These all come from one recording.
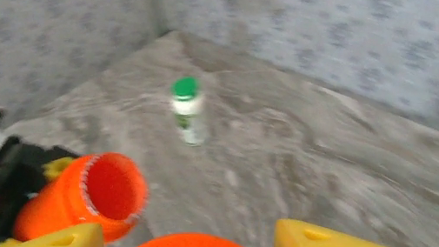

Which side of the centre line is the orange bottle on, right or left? Left
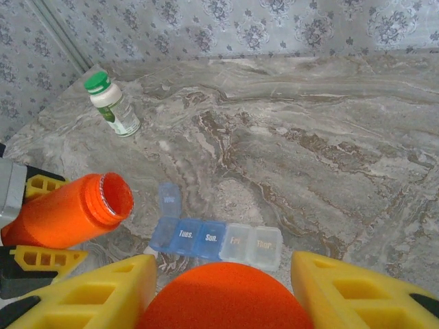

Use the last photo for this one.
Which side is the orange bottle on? Left
